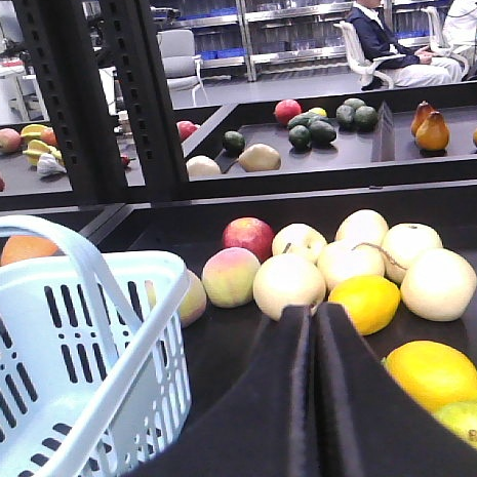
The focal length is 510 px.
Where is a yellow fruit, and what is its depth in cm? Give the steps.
Location: (369, 297)
Opposite edges: (349, 278), (389, 321)
Size in the image = √((389 − 349)² + (321 − 278)²) = 59 px
Real size ≈ 6.5 cm
Distance = focal length × real size / size in the image = 510 × 6.5 / 59 = 56.2 cm
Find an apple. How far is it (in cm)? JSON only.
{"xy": [248, 233], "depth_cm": 70.9}
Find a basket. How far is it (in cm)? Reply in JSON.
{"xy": [89, 343], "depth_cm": 49.8}
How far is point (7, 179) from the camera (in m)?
1.322
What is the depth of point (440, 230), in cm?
78.9
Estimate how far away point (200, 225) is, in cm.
83.0
